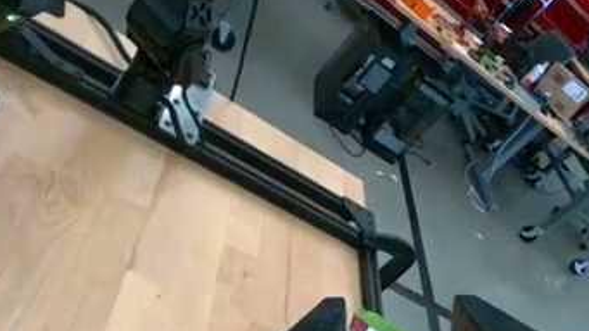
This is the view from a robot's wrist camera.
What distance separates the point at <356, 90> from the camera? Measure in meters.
The camera is 2.93 meters from the point at <356, 90>.

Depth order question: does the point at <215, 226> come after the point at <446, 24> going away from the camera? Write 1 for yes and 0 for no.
0

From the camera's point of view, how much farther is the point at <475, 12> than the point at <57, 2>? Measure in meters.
2.78 meters farther.

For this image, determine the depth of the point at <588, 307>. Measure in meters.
The point at <588, 307> sits about 3.43 meters away.

